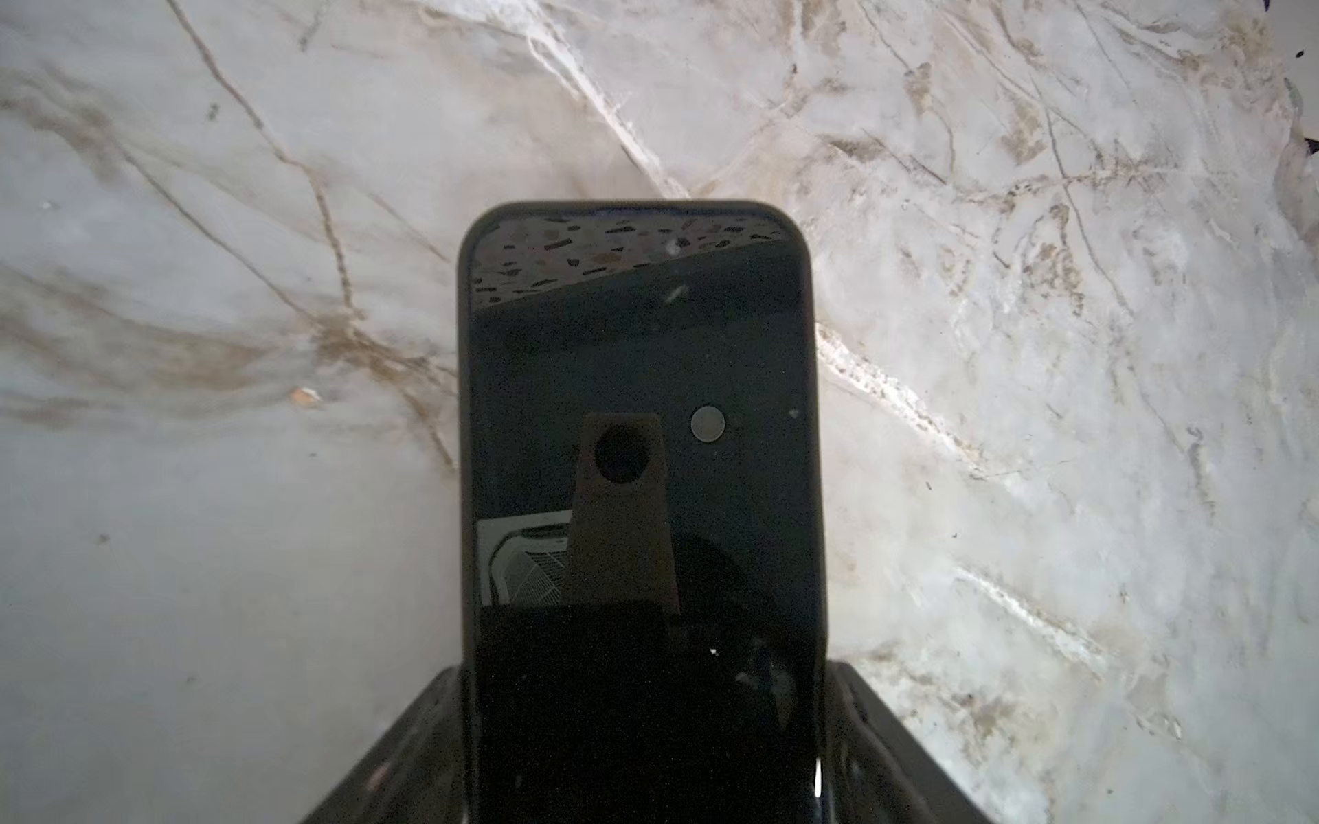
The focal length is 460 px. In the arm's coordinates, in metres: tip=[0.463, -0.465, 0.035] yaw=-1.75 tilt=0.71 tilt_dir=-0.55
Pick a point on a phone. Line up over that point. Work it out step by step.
Phone: at (652, 610)
Spot straight below the gripper: (622, 674)
Offset right in the image ~ -0.001 m
Offset up in the image ~ 0.017 m
Image right, in the arm's axes = (cos(yaw), sin(yaw)) = (cos(-1.75), sin(-1.75)) = (-0.178, -0.984)
Image up, in the arm's axes = (-sin(yaw), cos(yaw)) = (0.984, -0.178)
Move = offset right * image right + offset up * image up = -0.001 * (-0.178, -0.984) + 0.017 * (0.984, -0.178) = (0.017, -0.002) m
Target = tip + move = (0.463, -0.465) + (0.017, -0.002) = (0.480, -0.467) m
Length of the move = sqrt(0.017**2 + (-0.002)**2) = 0.017 m
Lined up already (within 0.02 m)? 0.017 < 0.02, so yes
